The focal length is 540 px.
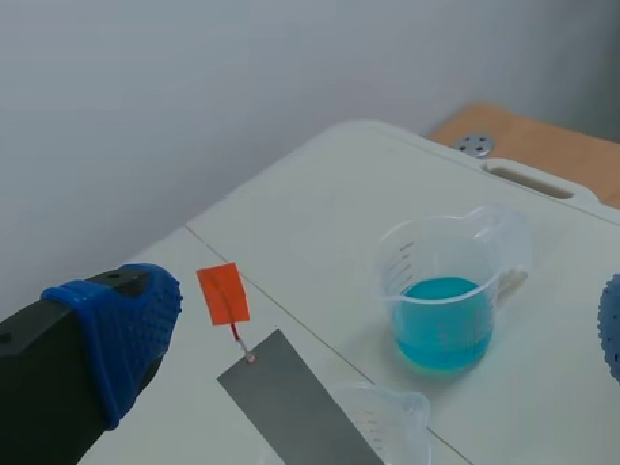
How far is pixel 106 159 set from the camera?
0.70 m

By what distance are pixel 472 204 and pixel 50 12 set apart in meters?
0.50

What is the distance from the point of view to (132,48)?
2.212 feet

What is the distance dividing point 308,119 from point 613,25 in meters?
0.96

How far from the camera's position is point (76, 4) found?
24.61 inches

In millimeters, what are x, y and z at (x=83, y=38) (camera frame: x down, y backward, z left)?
(-221, -640, 258)

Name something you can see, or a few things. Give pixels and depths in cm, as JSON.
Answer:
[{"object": "plate", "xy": [316, 439], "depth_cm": 29.7}]

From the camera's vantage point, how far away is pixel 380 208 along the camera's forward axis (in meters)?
0.57

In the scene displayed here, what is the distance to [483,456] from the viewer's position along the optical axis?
33.6cm

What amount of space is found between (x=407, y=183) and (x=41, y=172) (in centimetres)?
43.5

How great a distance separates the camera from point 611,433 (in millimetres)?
323

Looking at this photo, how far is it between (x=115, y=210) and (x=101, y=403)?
68.1 centimetres

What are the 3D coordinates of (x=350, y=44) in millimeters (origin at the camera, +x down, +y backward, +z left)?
(-299, -870, -66)

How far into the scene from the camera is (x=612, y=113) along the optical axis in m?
1.51

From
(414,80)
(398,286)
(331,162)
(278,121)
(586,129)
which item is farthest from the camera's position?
(586,129)

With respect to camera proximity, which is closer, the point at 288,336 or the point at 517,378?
the point at 517,378

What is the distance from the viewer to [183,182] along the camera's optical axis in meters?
0.78

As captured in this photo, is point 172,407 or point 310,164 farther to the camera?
point 310,164
